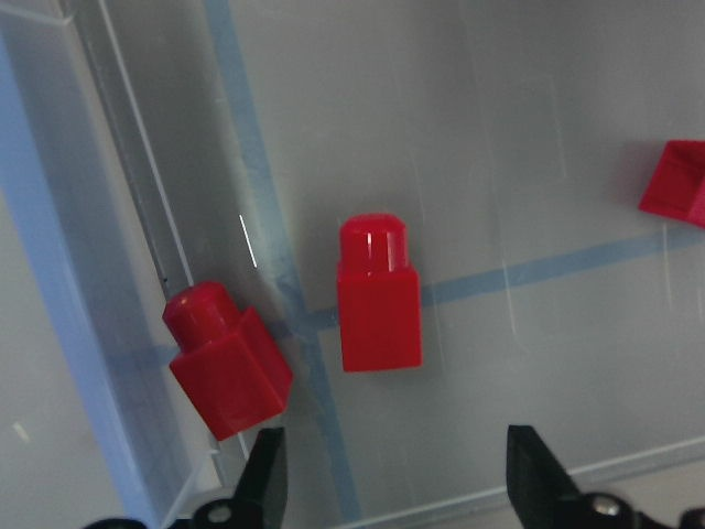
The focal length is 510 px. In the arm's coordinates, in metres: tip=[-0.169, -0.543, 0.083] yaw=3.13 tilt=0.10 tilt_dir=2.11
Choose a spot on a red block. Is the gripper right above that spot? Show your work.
Red block: pixel (231, 369)
Spot straight below the gripper: (374, 357)
Gap right in the image ≈ -0.058 m
Gap up in the image ≈ 0.011 m, after correcting for the viewing angle (in raw pixels, the point is below the landing spot)
Image right, in the arm's axes = (cos(yaw), sin(yaw)) = (cos(3.13), sin(3.13)) = (-1.000, 0.012)
Image up, in the arm's axes = (-sin(yaw), cos(yaw)) = (-0.012, -1.000)
Move = gap right × image right + gap up × image up = -0.058 × (-1.000, 0.012) + 0.011 × (-0.012, -1.000) = (0.058, -0.012) m
Target = tip + move = (-0.169, -0.543) + (0.058, -0.012) = (-0.111, -0.555) m
Length of the move = √(0.058² + (-0.012)²) = 0.059 m
Lined up (within 0.02 m)? 0.059 ≥ 0.02, so no
